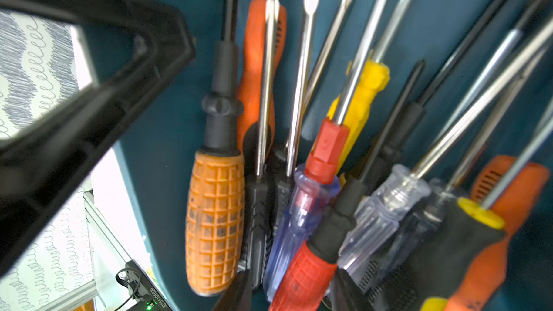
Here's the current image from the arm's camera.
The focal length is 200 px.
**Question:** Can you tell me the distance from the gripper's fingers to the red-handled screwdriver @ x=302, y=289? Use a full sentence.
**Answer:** The separation between the fingertips and the red-handled screwdriver @ x=302, y=289 measures 10 mm.

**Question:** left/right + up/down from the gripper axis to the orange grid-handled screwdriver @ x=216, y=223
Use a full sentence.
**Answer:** To line the gripper up with the orange grid-handled screwdriver @ x=216, y=223 in its own frame, it should move 32 mm left and 26 mm up.

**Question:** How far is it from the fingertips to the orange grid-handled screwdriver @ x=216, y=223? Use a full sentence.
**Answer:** Right now, the orange grid-handled screwdriver @ x=216, y=223 is 42 mm from the gripper tips.

